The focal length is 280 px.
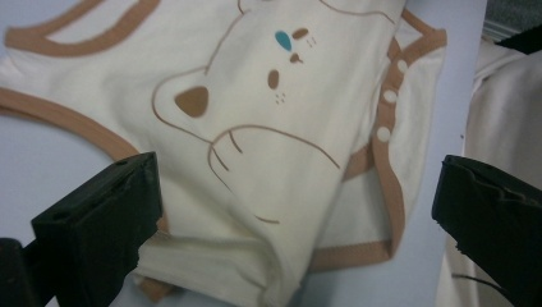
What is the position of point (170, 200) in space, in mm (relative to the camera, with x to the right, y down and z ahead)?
(-53, 24, 146)

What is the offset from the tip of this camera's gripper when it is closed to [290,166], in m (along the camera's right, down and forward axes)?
(0.002, 0.000, 0.044)

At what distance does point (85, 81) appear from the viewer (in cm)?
17.4

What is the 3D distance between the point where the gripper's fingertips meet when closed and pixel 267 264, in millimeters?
54

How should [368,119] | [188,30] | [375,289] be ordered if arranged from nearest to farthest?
[375,289] → [368,119] → [188,30]

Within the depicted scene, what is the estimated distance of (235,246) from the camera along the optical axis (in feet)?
0.46

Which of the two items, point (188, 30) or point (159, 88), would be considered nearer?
point (159, 88)

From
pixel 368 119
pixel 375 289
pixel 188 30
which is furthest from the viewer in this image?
pixel 188 30

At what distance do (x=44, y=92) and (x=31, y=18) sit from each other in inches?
2.64

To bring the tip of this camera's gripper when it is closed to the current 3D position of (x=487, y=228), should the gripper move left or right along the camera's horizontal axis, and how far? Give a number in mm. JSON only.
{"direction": "right", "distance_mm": 37}

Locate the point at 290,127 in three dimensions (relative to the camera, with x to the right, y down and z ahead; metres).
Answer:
(0.012, -0.016, 0.167)

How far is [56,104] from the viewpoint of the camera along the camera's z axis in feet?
0.54

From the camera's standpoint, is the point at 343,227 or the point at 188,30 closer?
the point at 343,227

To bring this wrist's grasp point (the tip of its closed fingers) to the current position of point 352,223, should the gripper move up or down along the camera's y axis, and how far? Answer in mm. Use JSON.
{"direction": "down", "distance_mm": 29}

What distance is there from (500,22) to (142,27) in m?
1.30

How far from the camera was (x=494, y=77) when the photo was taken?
0.24m

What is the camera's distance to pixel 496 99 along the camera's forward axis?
0.22 meters

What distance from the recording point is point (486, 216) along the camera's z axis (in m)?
0.06

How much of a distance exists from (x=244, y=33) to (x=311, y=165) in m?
0.11

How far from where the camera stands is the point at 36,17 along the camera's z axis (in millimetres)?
193

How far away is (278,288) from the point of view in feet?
0.44

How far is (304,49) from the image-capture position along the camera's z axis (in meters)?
0.19

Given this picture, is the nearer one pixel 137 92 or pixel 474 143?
pixel 137 92

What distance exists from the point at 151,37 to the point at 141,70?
2.9cm

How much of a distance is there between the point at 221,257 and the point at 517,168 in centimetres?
19.1

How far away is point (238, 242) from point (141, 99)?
0.345ft

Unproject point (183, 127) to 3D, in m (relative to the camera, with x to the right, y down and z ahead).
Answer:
(-0.052, -0.016, 0.164)
